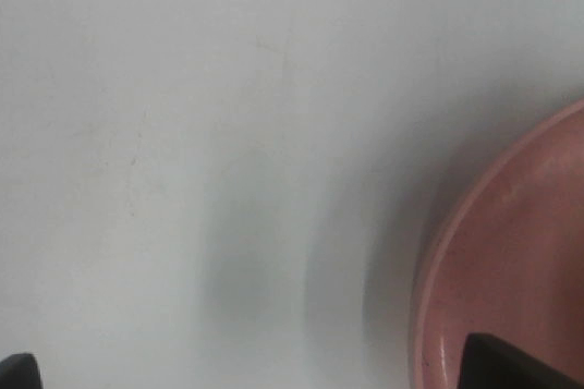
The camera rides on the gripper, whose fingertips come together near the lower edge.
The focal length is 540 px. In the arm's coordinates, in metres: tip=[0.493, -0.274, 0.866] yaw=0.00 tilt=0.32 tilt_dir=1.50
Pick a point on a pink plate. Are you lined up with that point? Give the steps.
Pink plate: at (496, 274)
Spot straight below the gripper: (227, 303)
Gap right in the picture ≈ 0.112 m
Gap up in the picture ≈ 0.014 m
Picture right, in the arm's axes = (cos(yaw), sin(yaw)) = (cos(0.00), sin(0.00)) = (1.000, 0.000)
Picture up, in the arm's axes = (-sin(yaw), cos(yaw)) = (0.000, 1.000)
Move = gap right × picture right + gap up × picture up = 0.112 × (1.000, 0.000) + 0.014 × (0.000, 1.000) = (0.112, 0.014) m
Goal = tip + move = (0.493, -0.274) + (0.112, 0.014) = (0.605, -0.260) m
Distance to move = √(0.112² + 0.014²) = 0.113 m
Lined up (within 0.02 m)? 0.113 ≥ 0.02, so no
